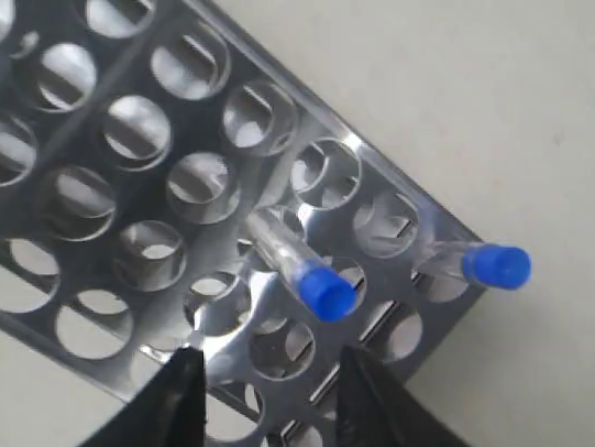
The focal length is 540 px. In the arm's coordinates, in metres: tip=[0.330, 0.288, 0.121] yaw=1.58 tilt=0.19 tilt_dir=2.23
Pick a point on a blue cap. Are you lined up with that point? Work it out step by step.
Blue cap: at (326, 292)
Where the gripper would land: (247, 304)
Error right in the picture ≈ 0.015 m
Error up in the picture ≈ 0.016 m
Picture right, in the arm's axes = (cos(yaw), sin(yaw)) = (cos(1.58), sin(1.58)) = (-0.009, 1.000)
Picture up, in the arm's axes = (-sin(yaw), cos(yaw)) = (-1.000, -0.009)
Move = error right × picture right + error up × picture up = 0.015 × (-0.009, 1.000) + 0.016 × (-1.000, -0.009) = (-0.016, 0.015) m
Goal = tip + move = (0.330, 0.288) + (-0.016, 0.015) = (0.314, 0.303) m
Length of the move = √((-0.016)² + 0.015²) = 0.022 m
Lined up (within 0.02 m)? 0.022 ≥ 0.02, so no
